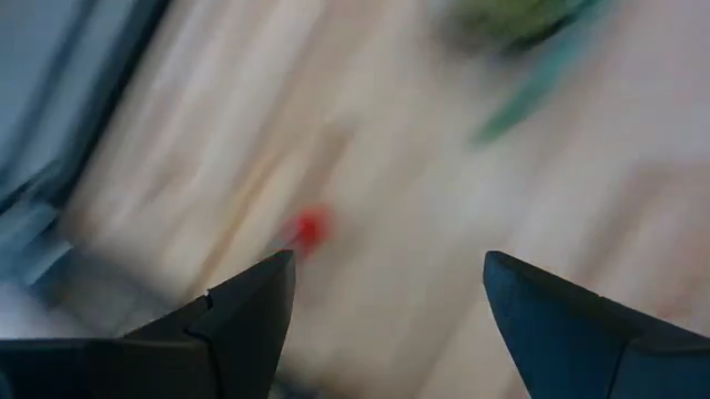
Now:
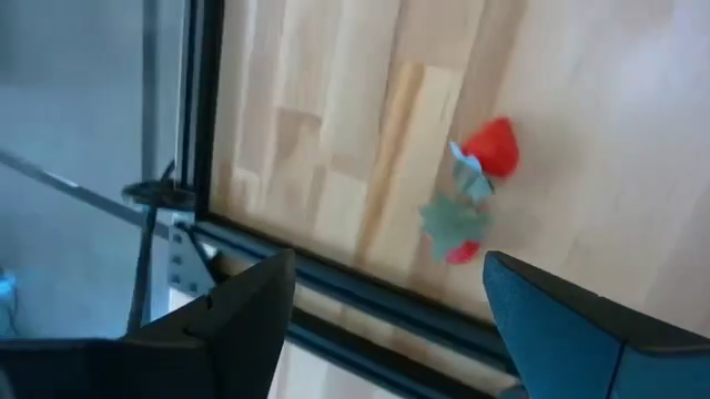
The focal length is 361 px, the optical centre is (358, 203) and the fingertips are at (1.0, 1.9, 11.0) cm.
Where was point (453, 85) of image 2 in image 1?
[299, 171]
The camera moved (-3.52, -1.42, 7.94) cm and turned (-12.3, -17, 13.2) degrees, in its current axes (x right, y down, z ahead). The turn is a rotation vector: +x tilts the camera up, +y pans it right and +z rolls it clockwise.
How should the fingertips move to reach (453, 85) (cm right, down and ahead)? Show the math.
In image 1: (299, 171)
Lens distortion: small
With the camera's turn undone = (299, 171) rotated by (12.3, 17, -13.2) degrees = (391, 93)
Disparity in x = 391 - 453 = -62 px
Pixels from centre = 391 - 358 = 33 px
Depth = (focal length * move right - pixels from centre * move ahead) / disparity = (361 * (-3.52) - 33 * 7.94) / (-62) = (-1270.72 - 262.02) / (-62) = -1532.74 / (-62) = 24.7 cm
Right of the camera = (x - centre x) * depth / focal length = (453 - 358) * 24.7 / 361 = 6.5 cm
Down from the camera = (y - centre y) * depth / focal length = (85 - 203) * 24.7 / 361 = -8.1 cm
From the fingertips = (right, down, depth) - fingertips = (6.5, -8.1, 24.7) - (1.0, 1.9, 11.0) = (5.5, -10.0, 13.7) cm
Between the fingers? no
